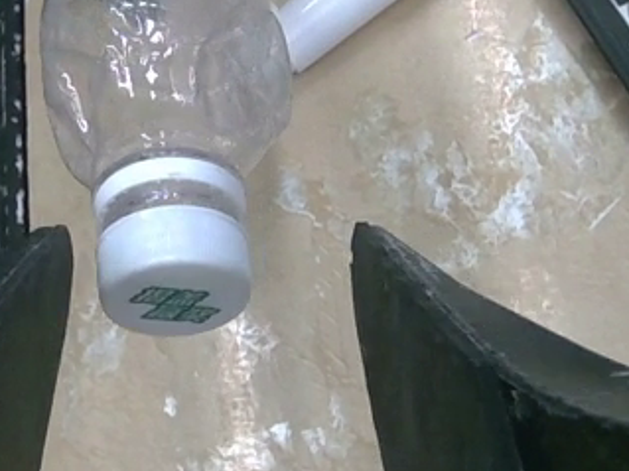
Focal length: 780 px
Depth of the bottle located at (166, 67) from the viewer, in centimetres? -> about 16.0 cm
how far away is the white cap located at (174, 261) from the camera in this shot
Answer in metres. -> about 0.138 m
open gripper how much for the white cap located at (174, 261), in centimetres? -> about 2.8 cm
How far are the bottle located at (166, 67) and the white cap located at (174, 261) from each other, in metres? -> about 0.043 m
